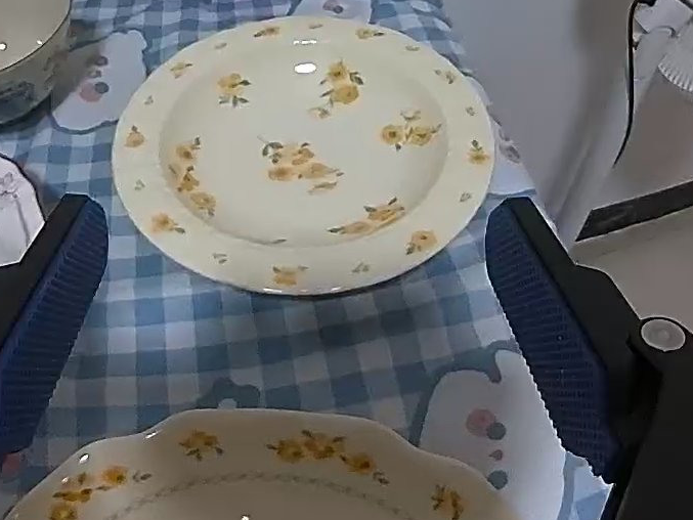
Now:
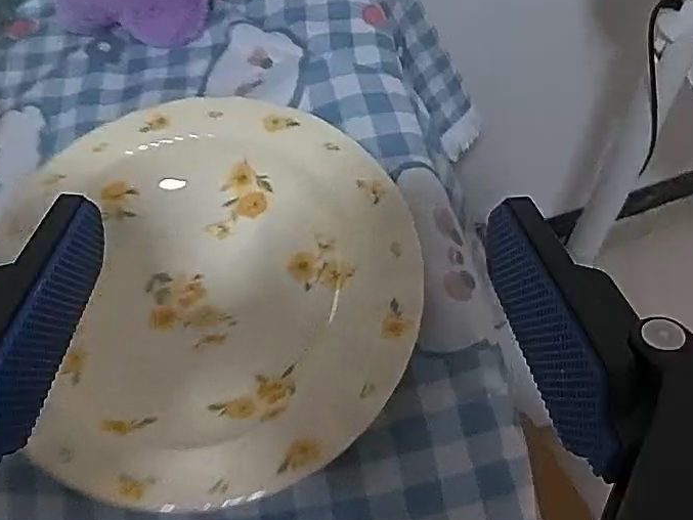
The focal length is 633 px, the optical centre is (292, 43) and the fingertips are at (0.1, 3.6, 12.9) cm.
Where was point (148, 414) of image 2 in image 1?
[279, 236]
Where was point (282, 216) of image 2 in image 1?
[371, 101]
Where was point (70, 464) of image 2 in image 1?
[225, 263]
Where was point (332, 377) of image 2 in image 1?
[435, 190]
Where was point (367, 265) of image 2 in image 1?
[449, 122]
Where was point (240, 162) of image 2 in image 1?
[336, 62]
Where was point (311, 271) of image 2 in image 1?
[400, 137]
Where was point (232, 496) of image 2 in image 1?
[372, 276]
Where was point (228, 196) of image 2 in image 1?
[326, 88]
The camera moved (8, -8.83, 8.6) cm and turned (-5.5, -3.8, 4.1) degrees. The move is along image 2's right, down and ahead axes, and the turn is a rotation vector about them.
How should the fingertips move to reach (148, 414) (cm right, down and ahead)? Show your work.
In image 1: (279, 236)
Lens distortion: too large to triangulate
Estimated depth ≈ 22.7 cm
Right of the camera ≈ -6.0 cm
Down from the camera ≈ 15.5 cm
Offset = (right, down, depth) − fingertips = (-6.0, 15.5, 22.7) − (0.1, 3.6, 12.9) = (-6.1, 11.9, 9.8) cm
Would the fingertips close on that exact spot? no
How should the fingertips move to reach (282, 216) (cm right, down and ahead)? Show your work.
In image 1: (371, 101)
Lens distortion: small
With the camera's turn undone = (371, 101) rotated by (5.5, 3.8, -4.1) degrees = (415, 33)
Shift in y = 33 − 216 = -183 px
Pixels from centre = 33 − 43 = -10 px
Depth = (focal length × move down − pixels from centre × move ahead) / shift = (633 × (-8.83) − (-10) × 8.6) / (-183) = (-5589.39 − (-86)) / (-183) = -5503.39 / (-183) = 30.1 cm
Right of the camera ≈ -0.5 cm
Down from the camera ≈ 8.5 cm
Offset = (right, down, depth) − fingertips = (-0.5, 8.5, 30.1) − (0.1, 3.6, 12.9) = (-0.6, 4.9, 17.2) cm
Would the fingertips close on that exact spot? no
